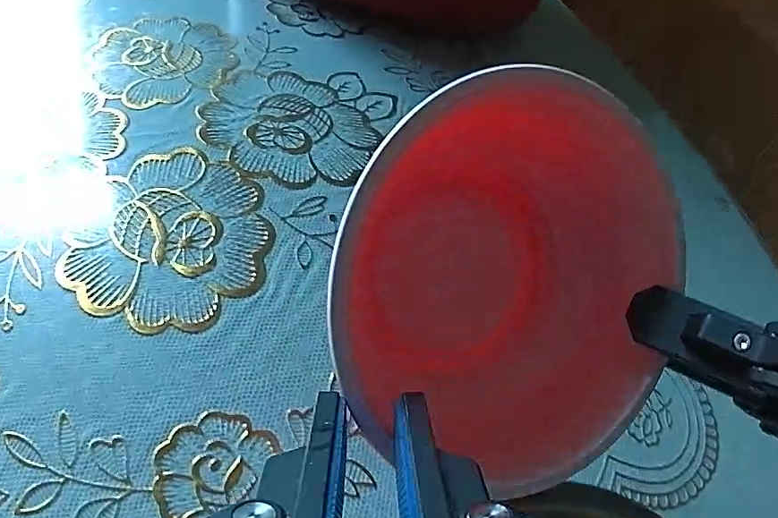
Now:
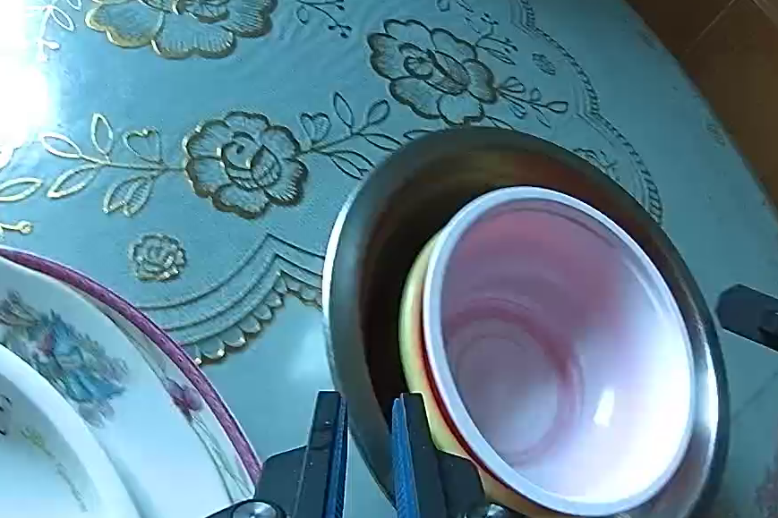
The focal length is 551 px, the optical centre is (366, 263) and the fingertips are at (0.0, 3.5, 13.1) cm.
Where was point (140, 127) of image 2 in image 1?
[106, 433]
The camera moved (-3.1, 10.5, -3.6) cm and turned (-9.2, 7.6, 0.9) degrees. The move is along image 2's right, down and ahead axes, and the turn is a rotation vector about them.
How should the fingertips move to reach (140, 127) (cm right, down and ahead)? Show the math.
In image 1: (106, 433)
Lens distortion: too large to triangulate
Depth ≈ 23.7 cm
Right of the camera ≈ -10.6 cm
Down from the camera ≈ -6.4 cm
From the fingertips = (right, down, depth) - fingertips = (-10.6, -6.4, 23.7) - (0.0, 3.5, 13.1) = (-10.6, -9.9, 10.6) cm
Between the fingers? no
